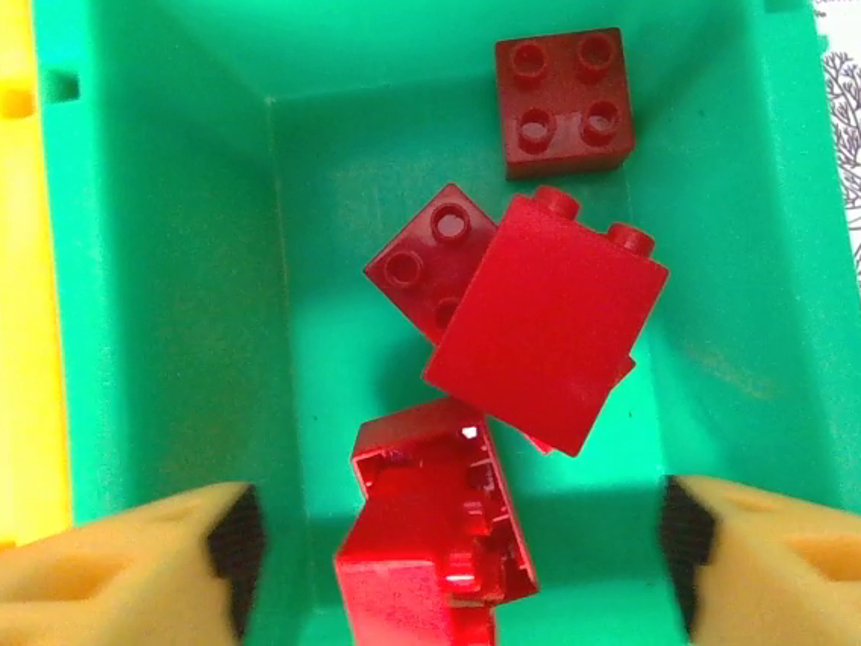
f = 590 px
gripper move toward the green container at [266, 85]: left 0.051 meters, up 0.052 meters, forward 0.098 meters
